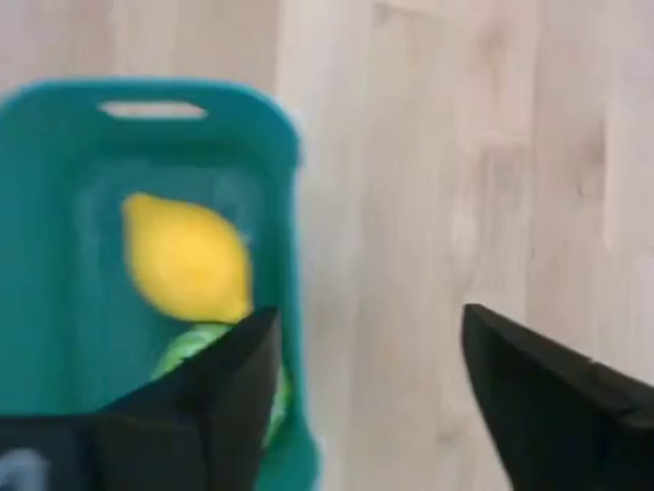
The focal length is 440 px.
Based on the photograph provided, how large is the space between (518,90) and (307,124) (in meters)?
0.118

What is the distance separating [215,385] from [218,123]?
0.431ft

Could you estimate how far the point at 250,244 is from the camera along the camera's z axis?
8.05 inches

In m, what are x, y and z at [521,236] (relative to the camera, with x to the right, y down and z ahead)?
(0.103, -0.005, 0.235)

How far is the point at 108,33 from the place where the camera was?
19.7 centimetres

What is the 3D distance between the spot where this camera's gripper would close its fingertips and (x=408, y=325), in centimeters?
11.7

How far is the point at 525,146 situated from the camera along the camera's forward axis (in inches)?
9.35

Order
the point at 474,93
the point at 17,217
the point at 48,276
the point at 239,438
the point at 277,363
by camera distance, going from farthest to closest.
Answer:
the point at 474,93, the point at 48,276, the point at 17,217, the point at 277,363, the point at 239,438

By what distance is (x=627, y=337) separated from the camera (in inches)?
9.68

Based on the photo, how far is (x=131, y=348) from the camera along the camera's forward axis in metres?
0.193

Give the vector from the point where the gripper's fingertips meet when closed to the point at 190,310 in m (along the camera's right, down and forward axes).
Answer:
(-0.062, 0.006, 0.058)

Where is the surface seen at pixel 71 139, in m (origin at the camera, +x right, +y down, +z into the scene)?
(-0.101, -0.042, 0.173)

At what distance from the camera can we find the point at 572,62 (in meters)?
0.246

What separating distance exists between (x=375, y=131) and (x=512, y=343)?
0.158 metres

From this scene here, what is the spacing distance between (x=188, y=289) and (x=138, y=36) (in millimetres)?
122

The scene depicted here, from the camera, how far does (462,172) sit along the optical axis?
9.04 inches

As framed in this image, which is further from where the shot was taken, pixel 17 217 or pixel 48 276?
pixel 48 276

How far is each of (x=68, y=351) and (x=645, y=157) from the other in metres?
0.316

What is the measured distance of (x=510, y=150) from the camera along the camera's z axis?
23.6 cm

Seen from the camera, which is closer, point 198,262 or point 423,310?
point 198,262

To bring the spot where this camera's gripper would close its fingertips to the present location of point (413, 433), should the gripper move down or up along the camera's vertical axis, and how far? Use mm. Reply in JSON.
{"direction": "down", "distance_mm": 74}

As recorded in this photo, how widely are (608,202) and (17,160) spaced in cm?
28.2

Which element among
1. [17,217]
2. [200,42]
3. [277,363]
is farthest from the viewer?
[200,42]

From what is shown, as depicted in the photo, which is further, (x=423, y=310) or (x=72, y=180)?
(x=423, y=310)

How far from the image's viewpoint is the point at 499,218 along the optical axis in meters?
0.233

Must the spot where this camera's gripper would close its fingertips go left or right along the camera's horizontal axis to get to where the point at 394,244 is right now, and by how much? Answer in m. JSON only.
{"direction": "right", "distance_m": 0.023}

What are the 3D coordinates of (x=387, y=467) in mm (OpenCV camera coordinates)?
(30, 108, 215)
